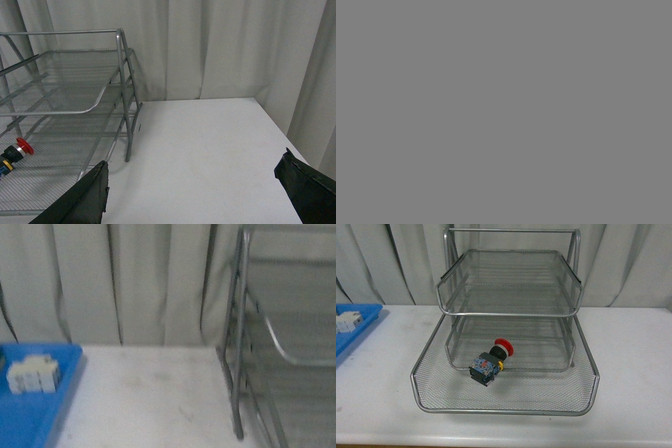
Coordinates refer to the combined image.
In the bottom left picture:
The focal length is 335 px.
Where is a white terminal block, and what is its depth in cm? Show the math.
Position in the image: (34, 373)
Edge pixels: (6, 375), (59, 372)
Size in the image = √((59 − 6)² + (375 − 372)²) = 53 px
Real size ≈ 8.2 cm
Distance from the camera = focal length × real size / size in the image = 335 × 8.2 / 53 = 51.8 cm
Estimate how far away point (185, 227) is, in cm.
56.5
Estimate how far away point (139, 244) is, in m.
0.593
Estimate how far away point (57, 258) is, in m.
0.595
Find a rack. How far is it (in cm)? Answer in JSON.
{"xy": [237, 347], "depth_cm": 47.8}
